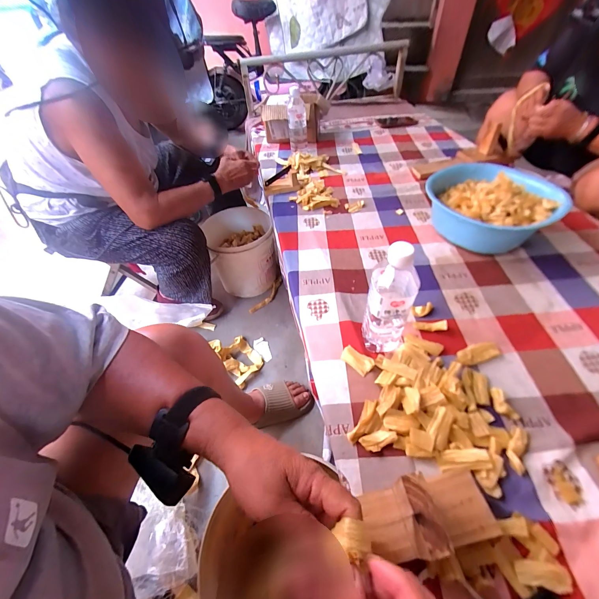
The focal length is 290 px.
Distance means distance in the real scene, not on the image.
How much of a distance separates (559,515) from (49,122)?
42.98 inches

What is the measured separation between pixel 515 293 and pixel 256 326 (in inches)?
29.11

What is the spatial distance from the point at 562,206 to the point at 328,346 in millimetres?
548

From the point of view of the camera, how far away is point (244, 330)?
3.291ft

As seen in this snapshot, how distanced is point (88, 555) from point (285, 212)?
75.7 cm

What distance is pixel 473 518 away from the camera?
32.3 cm

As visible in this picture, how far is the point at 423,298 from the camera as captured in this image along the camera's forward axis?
57.1cm

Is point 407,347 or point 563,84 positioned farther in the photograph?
point 563,84

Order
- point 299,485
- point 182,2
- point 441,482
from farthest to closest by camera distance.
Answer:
point 182,2
point 441,482
point 299,485

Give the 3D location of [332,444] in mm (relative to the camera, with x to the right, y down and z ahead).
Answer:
(48, 209, 418)

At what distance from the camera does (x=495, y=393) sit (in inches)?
17.18

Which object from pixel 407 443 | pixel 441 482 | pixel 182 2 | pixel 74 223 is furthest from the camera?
pixel 182 2

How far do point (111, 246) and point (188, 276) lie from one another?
0.687 ft

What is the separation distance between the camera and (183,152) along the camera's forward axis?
1033 millimetres

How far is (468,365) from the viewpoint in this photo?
1.547 ft

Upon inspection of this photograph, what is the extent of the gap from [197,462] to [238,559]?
9.63 inches

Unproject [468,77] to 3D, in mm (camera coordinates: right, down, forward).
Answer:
(1079, -1417, 1847)

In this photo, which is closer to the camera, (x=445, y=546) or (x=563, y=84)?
(x=445, y=546)

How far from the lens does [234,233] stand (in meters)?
1.13

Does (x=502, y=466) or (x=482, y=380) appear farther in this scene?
(x=482, y=380)

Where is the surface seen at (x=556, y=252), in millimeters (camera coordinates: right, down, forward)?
(561, -102, 631)

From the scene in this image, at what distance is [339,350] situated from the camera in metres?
0.51

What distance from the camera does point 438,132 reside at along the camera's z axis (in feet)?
3.46
